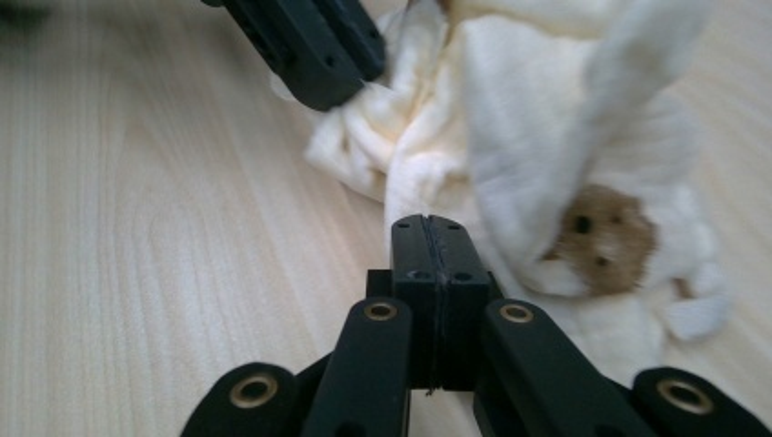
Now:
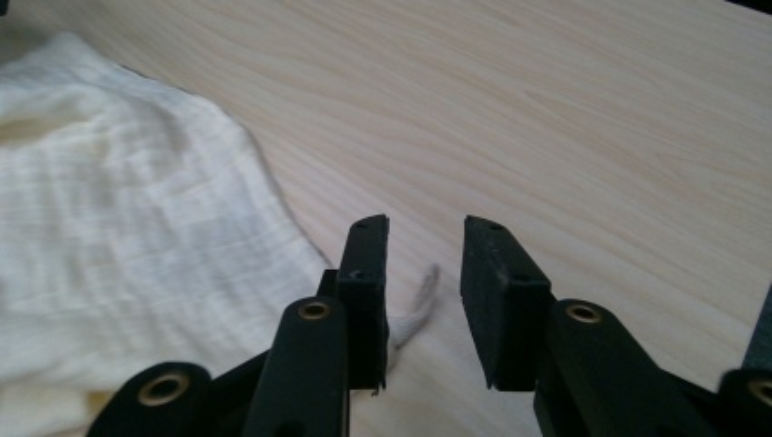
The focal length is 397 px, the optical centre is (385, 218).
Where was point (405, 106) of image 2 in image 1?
out of view
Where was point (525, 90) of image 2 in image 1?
out of view
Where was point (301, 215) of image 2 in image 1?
out of view
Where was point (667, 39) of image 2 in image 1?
out of view
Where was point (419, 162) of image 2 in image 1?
out of view
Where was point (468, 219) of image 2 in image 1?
on the gripper
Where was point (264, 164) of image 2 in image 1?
out of view
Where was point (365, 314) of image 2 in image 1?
on the gripper
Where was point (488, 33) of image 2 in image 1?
out of view
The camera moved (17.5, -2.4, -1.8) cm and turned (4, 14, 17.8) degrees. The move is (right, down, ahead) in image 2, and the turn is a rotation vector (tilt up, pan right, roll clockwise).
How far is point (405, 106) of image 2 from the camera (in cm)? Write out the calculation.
Match in image 1: out of view, so can't triangulate
Depth by eye ~ 21.6 cm
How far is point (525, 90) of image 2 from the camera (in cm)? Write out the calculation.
Match in image 1: out of view, so can't triangulate
Depth by eye ~ 22.2 cm
